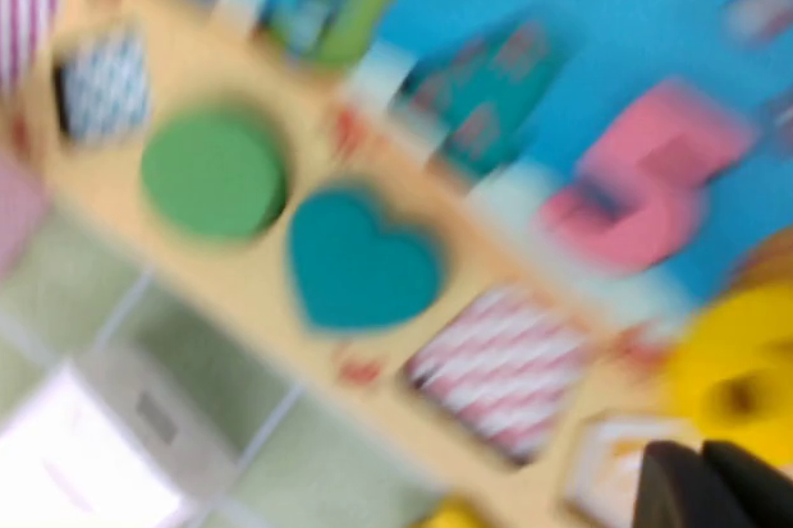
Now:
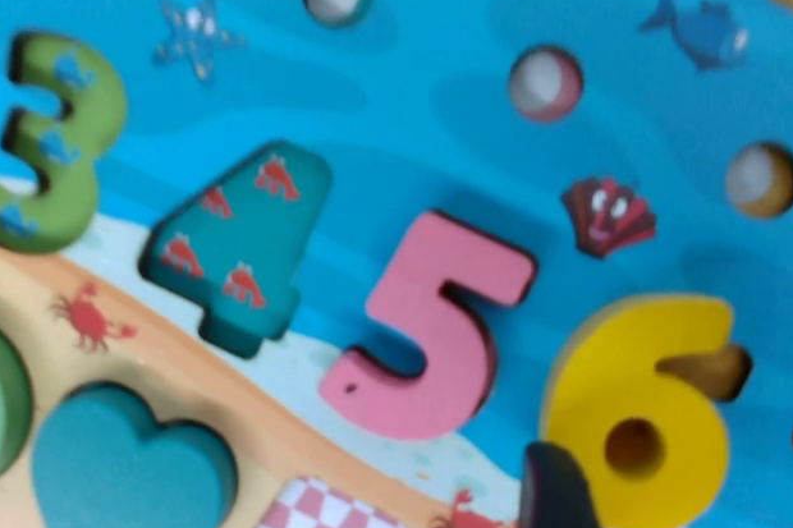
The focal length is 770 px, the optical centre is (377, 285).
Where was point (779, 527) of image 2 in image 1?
out of view
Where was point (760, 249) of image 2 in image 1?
out of view
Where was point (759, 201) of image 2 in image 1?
out of view
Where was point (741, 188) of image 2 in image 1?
out of view
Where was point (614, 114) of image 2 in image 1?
out of view
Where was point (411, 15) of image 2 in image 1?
out of view
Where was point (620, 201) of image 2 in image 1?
out of view
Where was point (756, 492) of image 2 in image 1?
out of view
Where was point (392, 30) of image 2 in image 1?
out of view
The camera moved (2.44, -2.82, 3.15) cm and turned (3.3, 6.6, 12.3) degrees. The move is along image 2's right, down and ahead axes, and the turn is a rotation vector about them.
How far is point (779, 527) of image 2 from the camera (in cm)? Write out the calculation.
In image 1: out of view, so can't triangulate
Depth by eye ≈ 14.0 cm
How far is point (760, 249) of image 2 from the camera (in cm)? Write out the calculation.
In image 1: out of view, so can't triangulate
Depth by eye ≈ 13.1 cm
